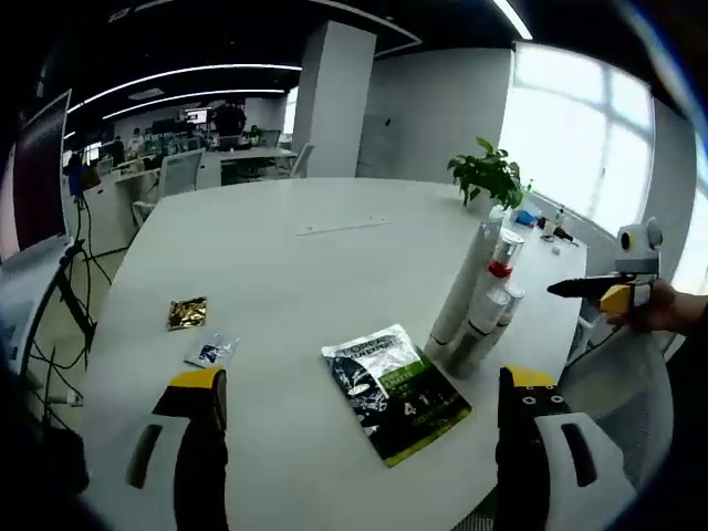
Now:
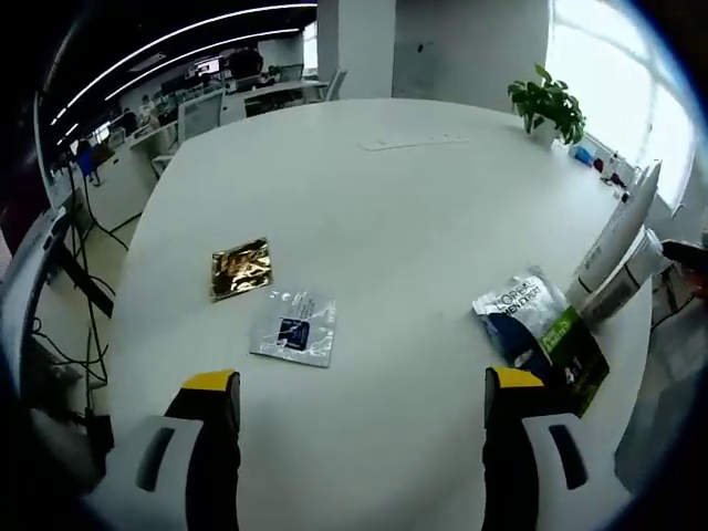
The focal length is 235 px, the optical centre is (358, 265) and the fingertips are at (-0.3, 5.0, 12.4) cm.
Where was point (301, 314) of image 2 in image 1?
[216, 343]
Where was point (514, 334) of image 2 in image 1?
[354, 373]
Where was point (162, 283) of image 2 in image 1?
[135, 314]
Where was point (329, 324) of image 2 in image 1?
[230, 351]
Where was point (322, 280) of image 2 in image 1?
[237, 326]
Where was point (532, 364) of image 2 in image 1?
[366, 395]
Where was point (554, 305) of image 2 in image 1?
[405, 355]
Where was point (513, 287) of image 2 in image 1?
[367, 340]
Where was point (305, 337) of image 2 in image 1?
[214, 356]
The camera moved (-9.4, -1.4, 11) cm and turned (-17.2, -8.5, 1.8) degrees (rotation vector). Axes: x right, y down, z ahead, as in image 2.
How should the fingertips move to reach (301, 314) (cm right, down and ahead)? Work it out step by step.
Match in image 1: (216, 343)
Lens distortion: too large to triangulate
Estimated depth ≈ 17.8 cm
Right of the camera ≈ -4.5 cm
Down from the camera ≈ 3.9 cm
Offset = (right, down, depth) - fingertips = (-4.5, 3.9, 17.8) - (-0.3, 5.0, 12.4) = (-4.2, -1.1, 5.4) cm
Between the fingers? no
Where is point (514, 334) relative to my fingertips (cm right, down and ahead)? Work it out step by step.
Match in image 1: (354, 373)
Lens distortion: too large to triangulate
Estimated depth ≈ 15.6 cm
Right of the camera ≈ 13.0 cm
Down from the camera ≈ 5.8 cm
Offset = (right, down, depth) - fingertips = (13.0, 5.8, 15.6) - (-0.3, 5.0, 12.4) = (13.3, 0.8, 3.2) cm
Between the fingers? no
